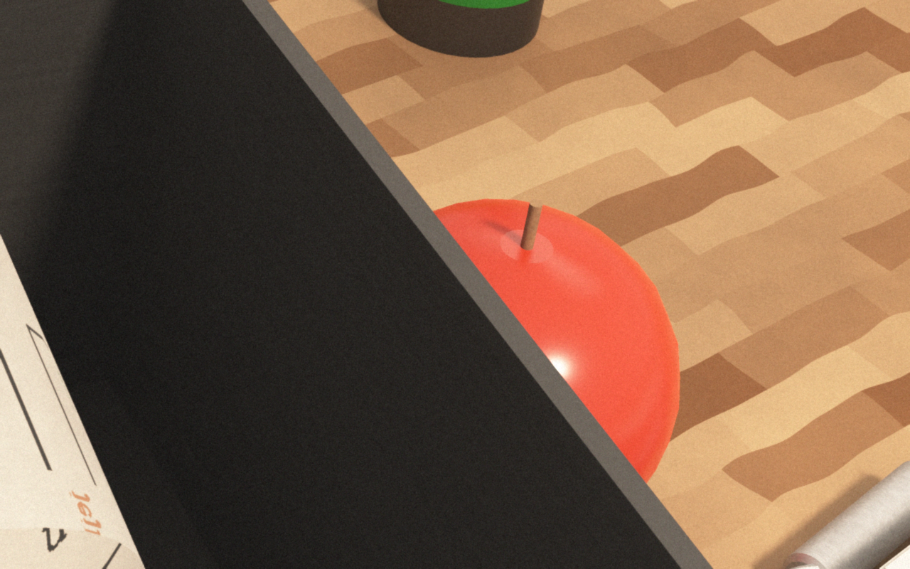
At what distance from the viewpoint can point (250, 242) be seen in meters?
0.44

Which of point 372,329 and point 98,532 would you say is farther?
point 372,329

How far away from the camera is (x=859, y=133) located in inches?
25.37

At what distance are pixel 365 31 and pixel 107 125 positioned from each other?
175 mm

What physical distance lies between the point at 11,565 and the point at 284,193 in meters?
0.15

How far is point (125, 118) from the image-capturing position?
480 mm

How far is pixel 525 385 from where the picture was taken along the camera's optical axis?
362 millimetres

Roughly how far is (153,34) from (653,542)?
169 millimetres

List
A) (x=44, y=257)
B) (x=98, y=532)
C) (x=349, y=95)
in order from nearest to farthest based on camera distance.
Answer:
(x=98, y=532), (x=44, y=257), (x=349, y=95)

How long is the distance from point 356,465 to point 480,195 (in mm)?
187

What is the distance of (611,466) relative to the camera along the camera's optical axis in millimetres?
347

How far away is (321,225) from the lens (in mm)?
414

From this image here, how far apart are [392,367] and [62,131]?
0.350ft

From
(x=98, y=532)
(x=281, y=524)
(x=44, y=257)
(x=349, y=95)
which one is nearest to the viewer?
(x=98, y=532)

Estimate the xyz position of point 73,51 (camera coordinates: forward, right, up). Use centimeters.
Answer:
(46.5, -7.0, 4.3)

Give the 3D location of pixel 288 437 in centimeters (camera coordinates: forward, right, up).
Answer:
(44.2, -2.9, -2.7)

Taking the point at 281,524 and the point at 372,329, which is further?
the point at 281,524

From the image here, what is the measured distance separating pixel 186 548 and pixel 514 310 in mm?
81

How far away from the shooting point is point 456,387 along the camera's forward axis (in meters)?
0.38

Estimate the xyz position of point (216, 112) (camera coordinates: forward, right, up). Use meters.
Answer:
(0.444, -0.042, 0.030)

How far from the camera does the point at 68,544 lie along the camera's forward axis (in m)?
0.29

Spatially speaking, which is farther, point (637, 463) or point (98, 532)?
point (637, 463)

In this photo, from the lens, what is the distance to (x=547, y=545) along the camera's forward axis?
0.36 meters
